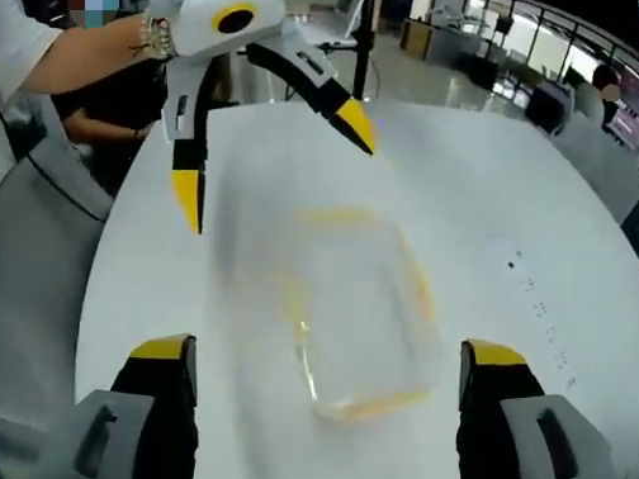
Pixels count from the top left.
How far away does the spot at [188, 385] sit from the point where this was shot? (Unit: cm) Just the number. 8.0
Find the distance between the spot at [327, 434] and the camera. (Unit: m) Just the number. 0.197
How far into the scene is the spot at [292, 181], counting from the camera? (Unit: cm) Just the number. 39.4
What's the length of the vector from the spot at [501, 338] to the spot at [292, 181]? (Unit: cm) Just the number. 36.0
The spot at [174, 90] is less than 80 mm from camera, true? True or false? false
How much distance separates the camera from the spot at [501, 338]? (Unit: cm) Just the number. 25.2
